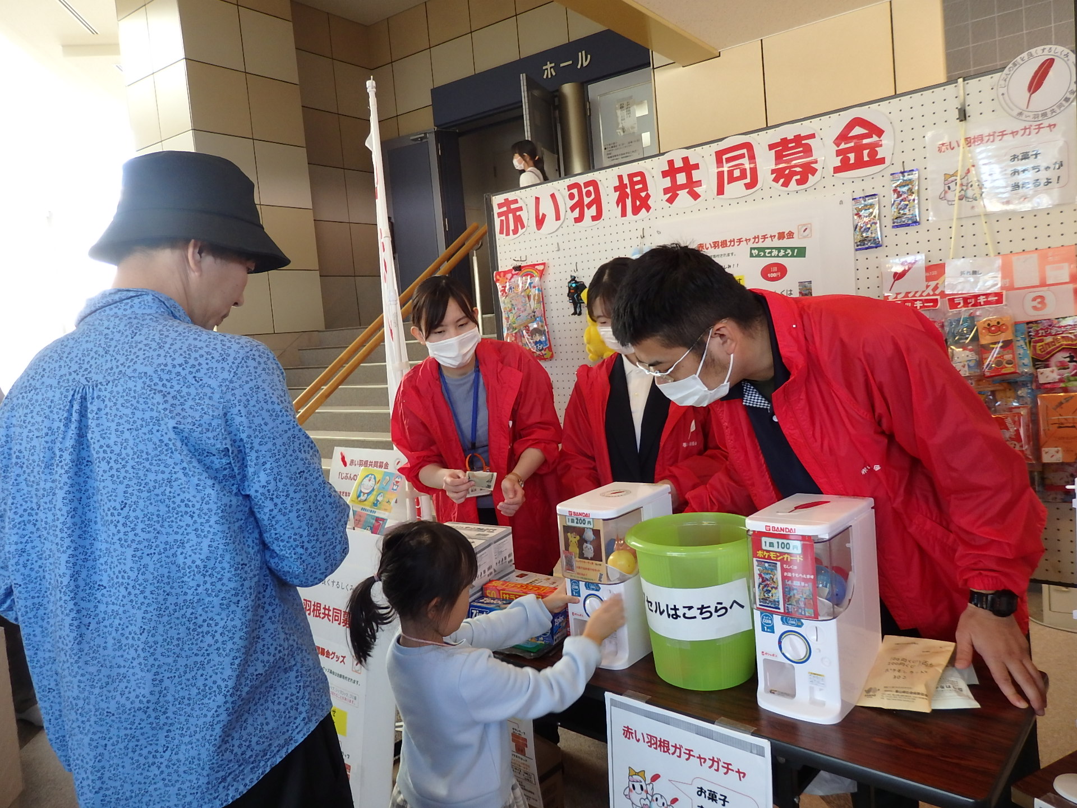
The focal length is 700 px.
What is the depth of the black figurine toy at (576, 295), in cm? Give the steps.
Edge pixels: (577, 279), (572, 314)
True size ≈ 14.6 cm
Apparent size = √((577 − 572)² + (314 − 279)²) = 35 px
Distance = focal length × true size / apparent size = 700 × 14.6 / 35 = 292.0 cm
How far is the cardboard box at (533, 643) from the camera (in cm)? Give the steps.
Edge pixels: (468, 616), (569, 633)
True size ≈ 21.3 cm
Apparent size = √((569 − 468)² + (633 − 616)²) = 102 px
Distance = focal length × true size / apparent size = 700 × 21.3 / 102 = 146.2 cm
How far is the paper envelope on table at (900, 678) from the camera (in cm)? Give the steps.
Edge pixels: (856, 704), (954, 644)
True size ≈ 18.9 cm
Apparent size = √((954 − 856)² + (704 − 644)²) = 115 px
Distance = focal length × true size / apparent size = 700 × 18.9 / 115 = 115.0 cm
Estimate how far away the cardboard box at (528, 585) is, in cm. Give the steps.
Edge pixels: (482, 587), (563, 580)
True size ≈ 18.2 cm
Apparent size = √((563 − 482)² + (587 − 580)²) = 81 px
Distance = focal length × true size / apparent size = 700 × 18.2 / 81 = 157.3 cm
